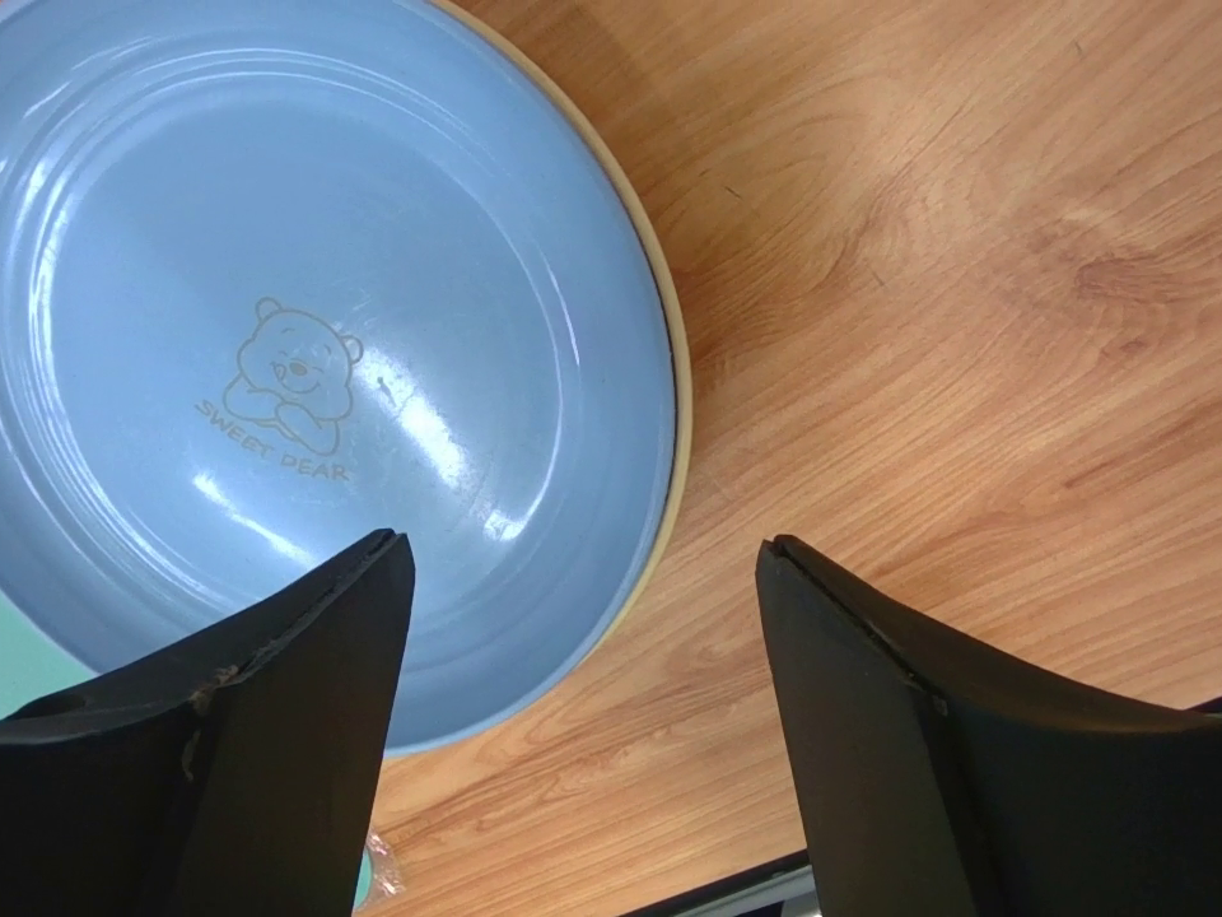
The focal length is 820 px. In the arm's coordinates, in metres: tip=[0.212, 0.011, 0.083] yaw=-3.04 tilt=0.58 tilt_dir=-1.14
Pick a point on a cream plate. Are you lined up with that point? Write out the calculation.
Cream plate: pixel (682, 410)
Spot straight below the gripper: (623, 460)
Offset right in the picture ≈ 0.014 m
Offset up in the picture ≈ 0.014 m
Picture right, in the arm's axes = (cos(yaw), sin(yaw)) = (cos(-3.04), sin(-3.04)) = (-0.995, -0.101)
Picture up, in the arm's axes = (-sin(yaw), cos(yaw)) = (0.101, -0.995)
Move = offset right · picture right + offset up · picture up = 0.014 · (-0.995, -0.101) + 0.014 · (0.101, -0.995) = (-0.013, -0.015) m
Target = tip + move = (0.212, 0.011) + (-0.013, -0.015) = (0.199, -0.004) m
Distance to move = √((-0.013)² + (-0.015)²) = 0.01985 m
Lined up (within 0.02 m)? 0.01985 < 0.02, so yes
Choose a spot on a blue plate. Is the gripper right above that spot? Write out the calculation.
Blue plate: pixel (274, 364)
Spot straight below the gripper: (623, 460)
Offset right in the picture ≈ -0.094 m
Offset up in the picture ≈ 0.018 m
Picture right, in the arm's axes = (cos(yaw), sin(yaw)) = (cos(-3.04), sin(-3.04)) = (-0.995, -0.101)
Picture up, in the arm's axes = (-sin(yaw), cos(yaw)) = (0.101, -0.995)
Move = offset right · picture right + offset up · picture up = -0.094 · (-0.995, -0.101) + 0.018 · (0.101, -0.995) = (0.095, -0.008) m
Target = tip + move = (0.212, 0.011) + (0.095, -0.008) = (0.307, 0.003) m
Distance to move = √(0.095² + (-0.008)²) = 0.095 m
Lined up (within 0.02 m)? 0.095 ≥ 0.02, so no
